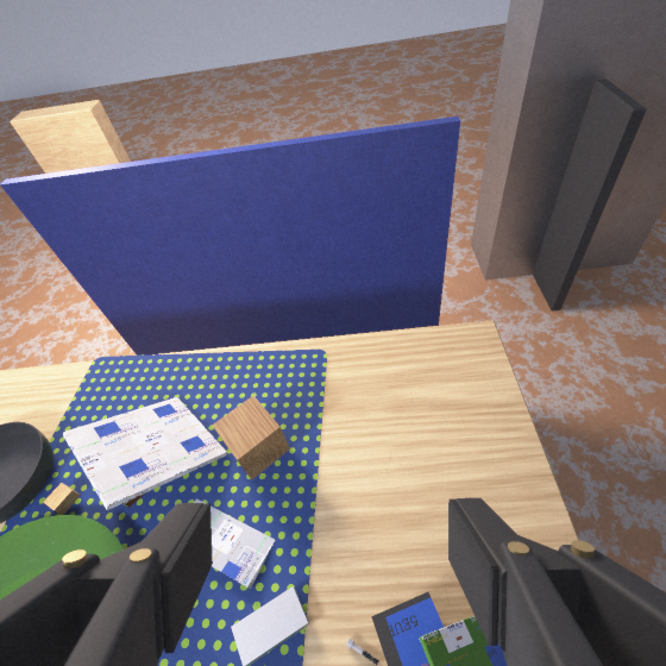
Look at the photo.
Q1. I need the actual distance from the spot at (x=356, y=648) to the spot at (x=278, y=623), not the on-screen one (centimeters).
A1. 7.5 cm

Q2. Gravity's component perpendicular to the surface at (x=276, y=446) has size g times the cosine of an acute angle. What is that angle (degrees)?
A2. 90°

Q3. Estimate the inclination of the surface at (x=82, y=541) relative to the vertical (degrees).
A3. 74°

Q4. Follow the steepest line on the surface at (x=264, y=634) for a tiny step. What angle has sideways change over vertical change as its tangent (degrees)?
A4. 90°

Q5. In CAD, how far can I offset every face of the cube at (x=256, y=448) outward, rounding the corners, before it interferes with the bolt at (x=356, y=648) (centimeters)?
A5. 19.2 cm

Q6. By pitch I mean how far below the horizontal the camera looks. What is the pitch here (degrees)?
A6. 49°

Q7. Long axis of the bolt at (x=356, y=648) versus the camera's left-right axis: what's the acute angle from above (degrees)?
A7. 30°

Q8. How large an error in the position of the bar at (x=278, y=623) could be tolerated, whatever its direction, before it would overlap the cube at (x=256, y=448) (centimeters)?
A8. 12.8 cm

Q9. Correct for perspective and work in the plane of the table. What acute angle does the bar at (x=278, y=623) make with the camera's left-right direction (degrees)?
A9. 29°

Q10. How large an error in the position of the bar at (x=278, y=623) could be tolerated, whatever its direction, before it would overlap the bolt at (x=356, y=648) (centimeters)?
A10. 3.8 cm

